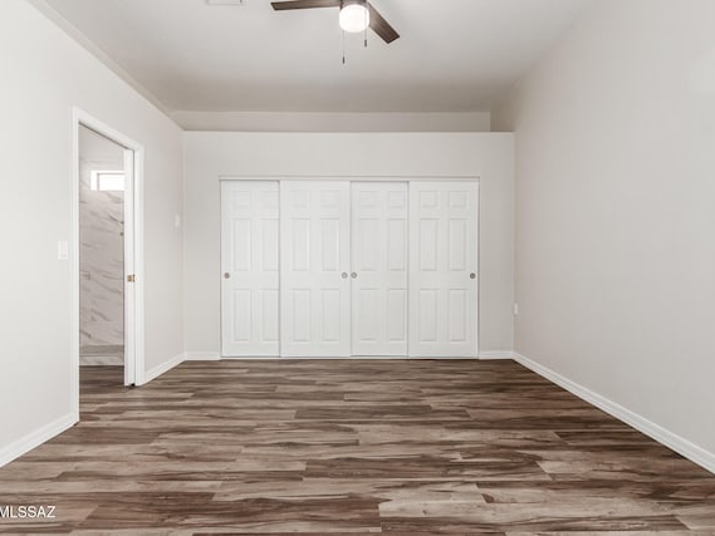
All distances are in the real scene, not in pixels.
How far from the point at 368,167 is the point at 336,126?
3.29ft

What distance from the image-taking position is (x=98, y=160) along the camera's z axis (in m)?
5.24

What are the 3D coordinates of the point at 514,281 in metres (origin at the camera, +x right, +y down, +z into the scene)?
(1.82, 0.16, 5.46)

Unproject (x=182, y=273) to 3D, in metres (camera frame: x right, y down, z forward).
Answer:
(-2.02, 0.06, 5.36)

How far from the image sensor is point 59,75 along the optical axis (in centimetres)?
306

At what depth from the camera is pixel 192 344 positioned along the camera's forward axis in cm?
542

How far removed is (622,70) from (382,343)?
11.7 ft

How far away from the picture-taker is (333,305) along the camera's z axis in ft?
18.1

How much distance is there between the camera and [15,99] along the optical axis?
105 inches

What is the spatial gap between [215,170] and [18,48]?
2734 millimetres

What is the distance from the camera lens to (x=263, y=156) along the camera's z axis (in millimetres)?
5411

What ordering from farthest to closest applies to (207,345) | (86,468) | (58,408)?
(207,345)
(58,408)
(86,468)

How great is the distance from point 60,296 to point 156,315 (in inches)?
61.0

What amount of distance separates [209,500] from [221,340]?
11.3 ft

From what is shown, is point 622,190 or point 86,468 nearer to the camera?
point 86,468

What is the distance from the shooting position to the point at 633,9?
3172mm

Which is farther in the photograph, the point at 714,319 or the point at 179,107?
the point at 179,107

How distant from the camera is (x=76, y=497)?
2.16 meters

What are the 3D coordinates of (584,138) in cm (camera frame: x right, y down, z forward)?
(184, -105, 382)

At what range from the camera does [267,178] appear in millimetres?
5451

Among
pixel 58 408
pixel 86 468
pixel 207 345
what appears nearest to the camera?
pixel 86 468

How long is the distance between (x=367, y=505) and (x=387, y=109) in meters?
4.98

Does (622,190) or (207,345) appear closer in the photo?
(622,190)
